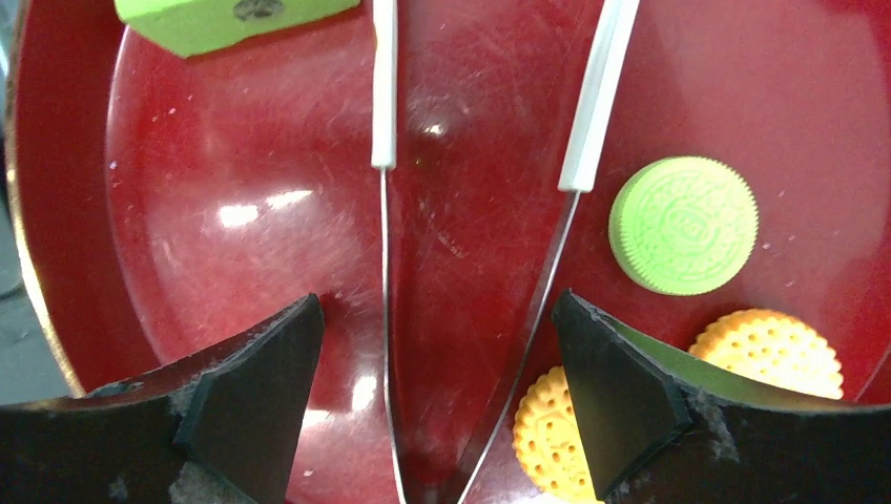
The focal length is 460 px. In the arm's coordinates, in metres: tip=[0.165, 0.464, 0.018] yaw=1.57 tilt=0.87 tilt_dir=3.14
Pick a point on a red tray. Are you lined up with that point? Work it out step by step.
Red tray: pixel (193, 179)
Spot straight below the gripper: (438, 302)
Gap right in the image ≈ -0.082 m
Gap up in the image ≈ 0.042 m
Image right, in the arm's axes = (cos(yaw), sin(yaw)) = (cos(1.57), sin(1.57)) = (0.001, 1.000)
Image up, in the arm's axes = (-sin(yaw), cos(yaw)) = (-1.000, 0.001)
Move = gap right × image right + gap up × image up = -0.082 × (0.001, 1.000) + 0.042 × (-1.000, 0.001) = (-0.042, -0.082) m
Goal = tip + move = (0.165, 0.464) + (-0.042, -0.082) = (0.123, 0.382) m
Length of the move = √((-0.042)² + (-0.082)²) = 0.092 m
Lined up (within 0.02 m)? 0.092 ≥ 0.02, so no
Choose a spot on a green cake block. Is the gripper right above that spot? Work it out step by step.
Green cake block: pixel (193, 26)
Spot straight below the gripper: (438, 302)
Gap right in the image ≈ -0.072 m
Gap up in the image ≈ 0.084 m
Image right, in the arm's axes = (cos(yaw), sin(yaw)) = (cos(1.57), sin(1.57)) = (0.001, 1.000)
Image up, in the arm's axes = (-sin(yaw), cos(yaw)) = (-1.000, 0.001)
Move = gap right × image right + gap up × image up = -0.072 × (0.001, 1.000) + 0.084 × (-1.000, 0.001) = (-0.084, -0.072) m
Goal = tip + move = (0.165, 0.464) + (-0.084, -0.072) = (0.081, 0.392) m
Length of the move = √((-0.084)² + (-0.072)²) = 0.111 m
Lined up (within 0.02 m)? 0.111 ≥ 0.02, so no
